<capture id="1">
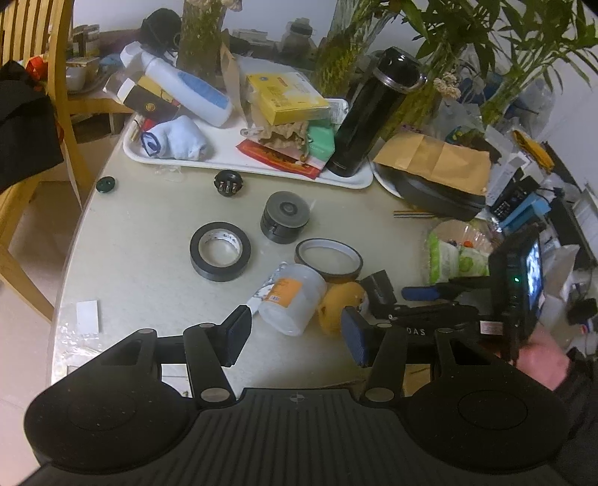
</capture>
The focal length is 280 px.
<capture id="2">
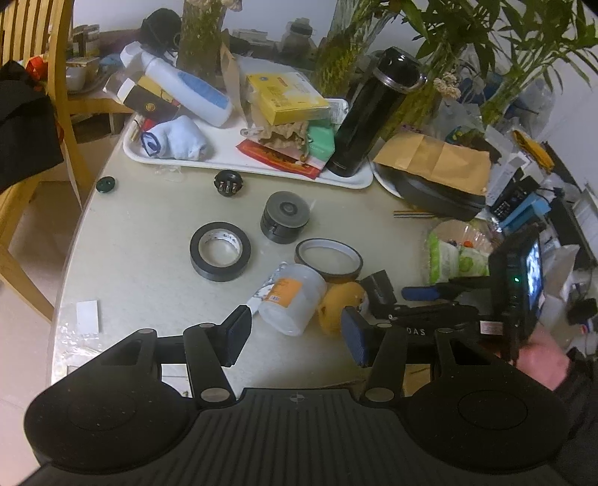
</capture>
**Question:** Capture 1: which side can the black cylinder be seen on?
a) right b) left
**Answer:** a

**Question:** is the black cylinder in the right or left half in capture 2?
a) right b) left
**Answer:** a

